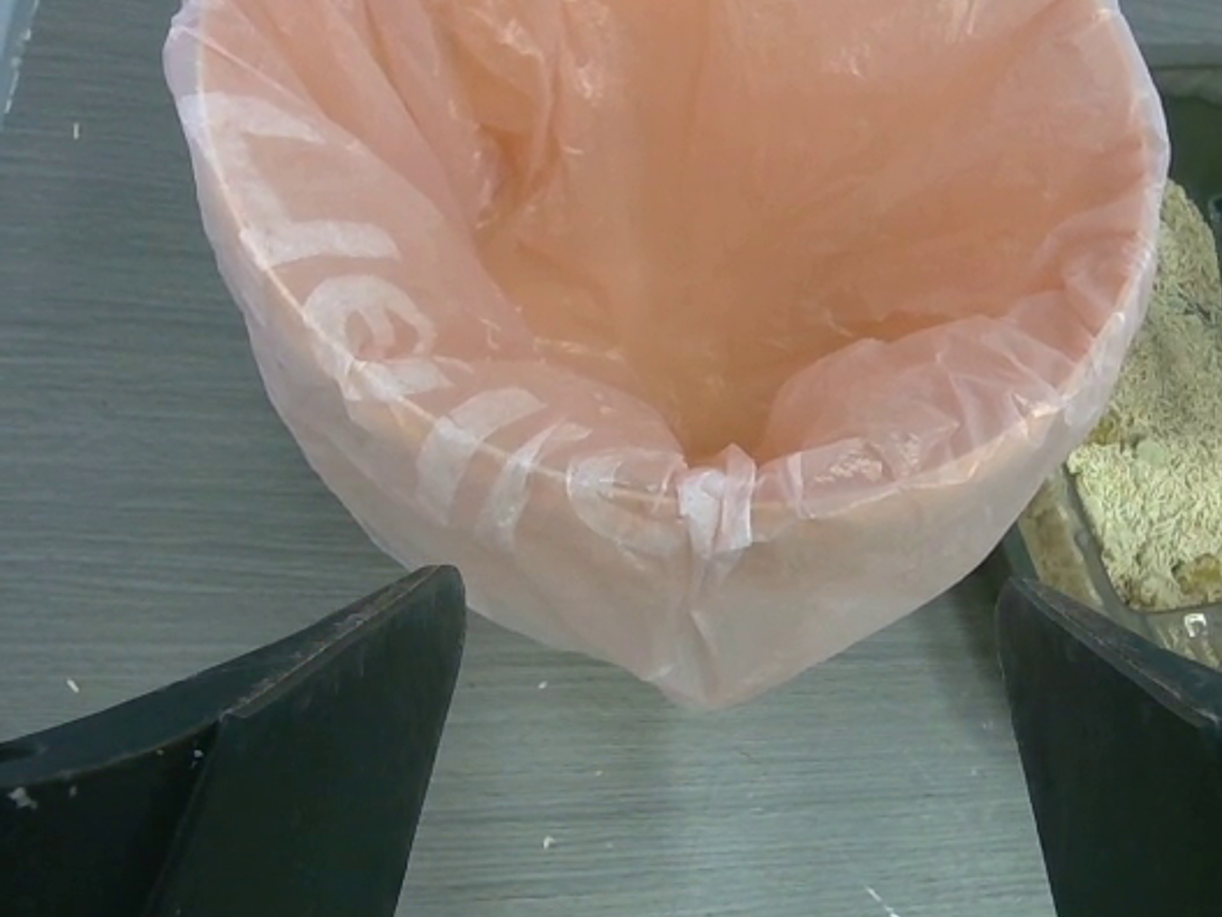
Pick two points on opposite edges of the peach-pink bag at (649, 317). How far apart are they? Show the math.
True size: about 20.3 cm
Edges: (244, 317), (1142, 317)
Size in the image = 1142 - 244 = 898 px
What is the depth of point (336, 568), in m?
0.40
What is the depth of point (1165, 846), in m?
0.09
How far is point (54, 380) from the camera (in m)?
0.40
